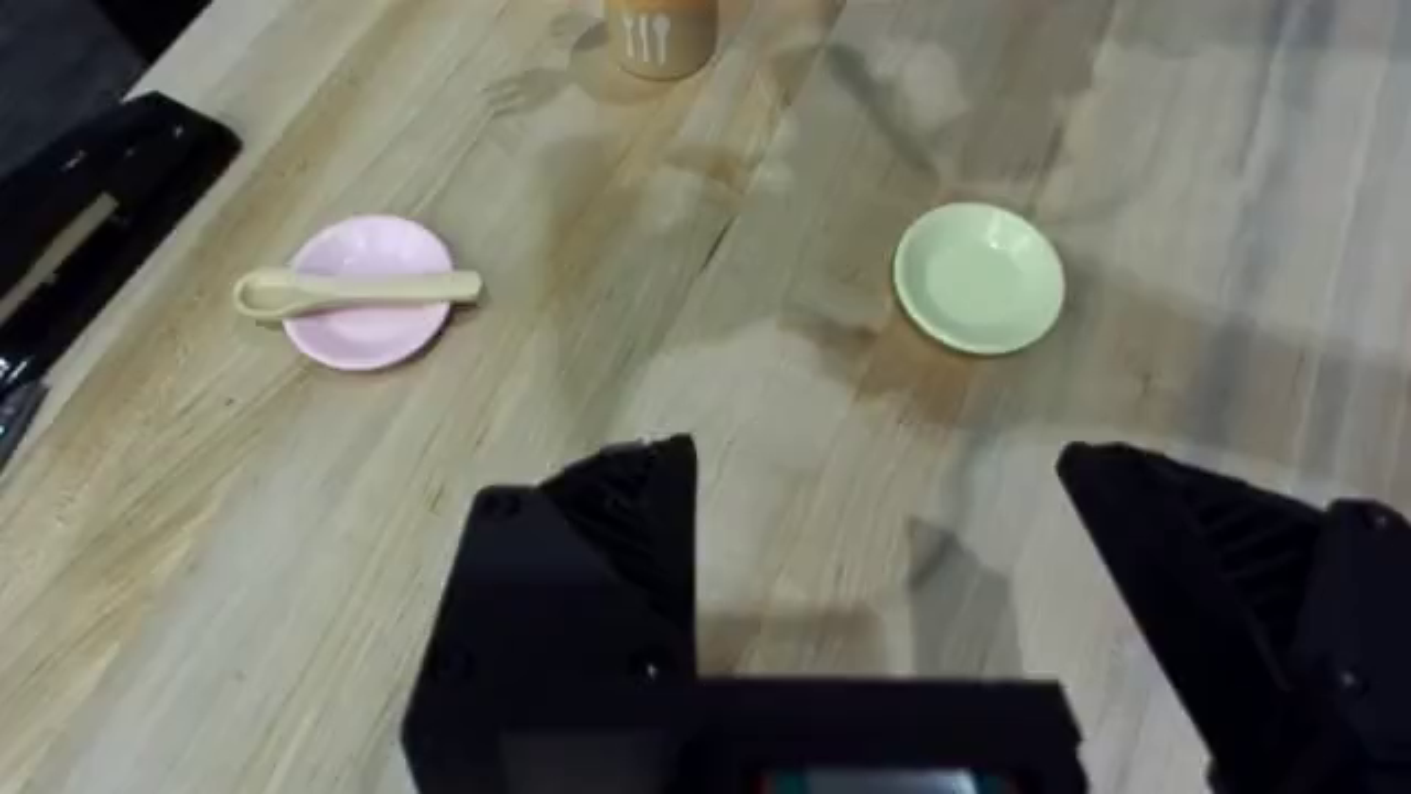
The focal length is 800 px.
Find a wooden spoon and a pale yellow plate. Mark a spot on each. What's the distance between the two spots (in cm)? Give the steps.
Wooden spoon: pixel (353, 287), depth ≈ 36.6 cm
Pale yellow plate: pixel (979, 276), depth ≈ 38.4 cm
Offset in the image plane ≈ 29.2 cm
Depth offset = 38.4 − 36.6 = 1.8 cm
Straight-line distance = √(offset in the image plane² + depth offset²) = √(29.2² + 1.8²) = 29.3 cm
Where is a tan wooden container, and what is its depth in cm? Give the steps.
Location: (660, 31)
Edge pixels: (607, 40), (715, 40)
Apparent size = 715 − 607 = 108 px
True size ≈ 5.6 cm
Distance = focal length × true size / apparent size = 800 × 5.6 / 108 = 41.5 cm
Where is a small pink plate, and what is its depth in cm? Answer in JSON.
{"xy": [380, 338], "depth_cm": 36.7}
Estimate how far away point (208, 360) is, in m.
0.367
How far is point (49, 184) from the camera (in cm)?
34.3
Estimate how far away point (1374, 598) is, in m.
0.115
